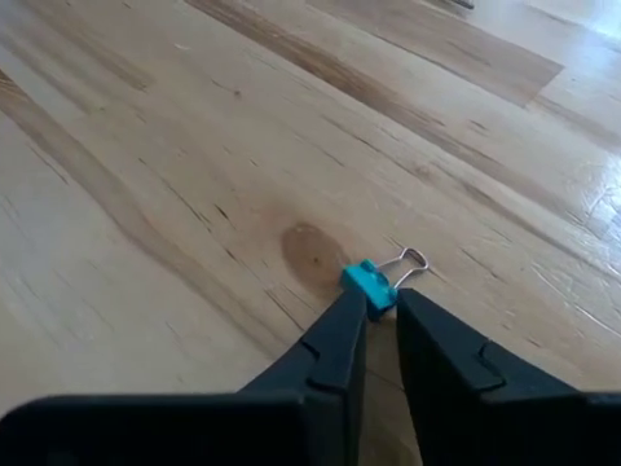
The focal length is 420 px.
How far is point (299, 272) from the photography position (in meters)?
0.120

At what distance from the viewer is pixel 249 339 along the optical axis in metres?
0.108

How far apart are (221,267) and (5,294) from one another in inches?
2.21

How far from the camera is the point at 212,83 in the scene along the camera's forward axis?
17.4 centimetres

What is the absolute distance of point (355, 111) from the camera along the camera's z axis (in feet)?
0.534

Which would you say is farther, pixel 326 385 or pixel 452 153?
pixel 452 153

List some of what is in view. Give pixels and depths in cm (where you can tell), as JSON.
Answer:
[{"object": "table", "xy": [118, 194], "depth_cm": 13.9}, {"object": "small blue binder clip", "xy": [368, 285]}]

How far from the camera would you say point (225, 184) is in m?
0.141

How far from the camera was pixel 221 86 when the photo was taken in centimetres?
17.3

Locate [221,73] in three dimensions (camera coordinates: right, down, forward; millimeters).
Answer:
(-36, -66, 178)

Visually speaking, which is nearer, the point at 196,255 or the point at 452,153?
the point at 196,255

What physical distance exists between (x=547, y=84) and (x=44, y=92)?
205mm

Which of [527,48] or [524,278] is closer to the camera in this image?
[524,278]

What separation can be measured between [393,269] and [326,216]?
27mm

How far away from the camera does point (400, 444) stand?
0.305 feet

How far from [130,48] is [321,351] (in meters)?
0.175

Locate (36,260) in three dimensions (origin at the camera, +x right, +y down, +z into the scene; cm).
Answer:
(-7.6, 0.8, 12.4)

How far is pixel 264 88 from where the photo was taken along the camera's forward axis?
0.172 meters
